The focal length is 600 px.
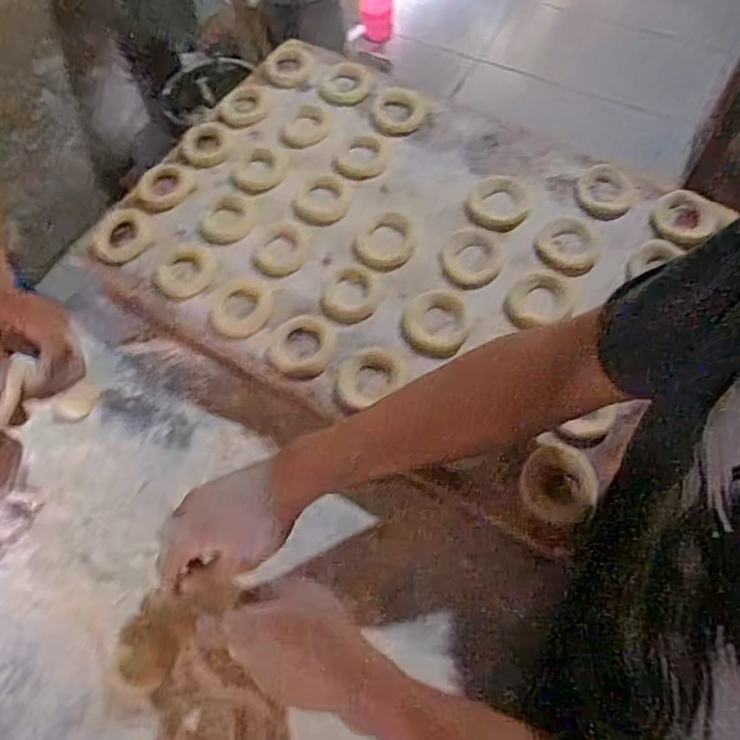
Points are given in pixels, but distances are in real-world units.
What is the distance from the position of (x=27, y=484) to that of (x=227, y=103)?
0.52m

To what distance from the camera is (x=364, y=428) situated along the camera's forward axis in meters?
0.48

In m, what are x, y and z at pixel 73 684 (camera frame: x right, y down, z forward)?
(-0.261, 0.277, 0.526)

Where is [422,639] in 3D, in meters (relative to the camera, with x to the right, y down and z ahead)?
(0.047, 0.238, 0.526)

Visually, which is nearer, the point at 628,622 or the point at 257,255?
the point at 628,622

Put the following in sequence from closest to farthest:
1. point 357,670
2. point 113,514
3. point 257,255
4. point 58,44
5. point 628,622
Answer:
point 357,670 → point 628,622 → point 113,514 → point 257,255 → point 58,44

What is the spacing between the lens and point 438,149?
2.402ft

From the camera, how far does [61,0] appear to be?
1.52 m

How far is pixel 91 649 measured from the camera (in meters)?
0.53

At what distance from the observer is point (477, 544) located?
547 mm

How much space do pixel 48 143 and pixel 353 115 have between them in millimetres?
1471

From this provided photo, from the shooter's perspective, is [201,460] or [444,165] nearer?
[201,460]

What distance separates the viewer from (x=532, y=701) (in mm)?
481

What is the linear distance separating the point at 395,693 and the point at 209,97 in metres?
1.95

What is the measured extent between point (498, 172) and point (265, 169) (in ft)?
0.91

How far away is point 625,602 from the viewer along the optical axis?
0.49 metres

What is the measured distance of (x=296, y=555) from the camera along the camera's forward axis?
0.57 meters

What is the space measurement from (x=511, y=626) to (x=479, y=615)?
0.093ft

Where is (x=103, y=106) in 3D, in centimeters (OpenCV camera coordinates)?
(-81.6, -80.7, 182.2)

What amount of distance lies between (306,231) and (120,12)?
1365mm

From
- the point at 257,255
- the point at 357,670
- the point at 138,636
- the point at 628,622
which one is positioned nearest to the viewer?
the point at 357,670

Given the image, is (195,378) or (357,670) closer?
(357,670)

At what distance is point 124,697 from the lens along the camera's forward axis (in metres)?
0.52
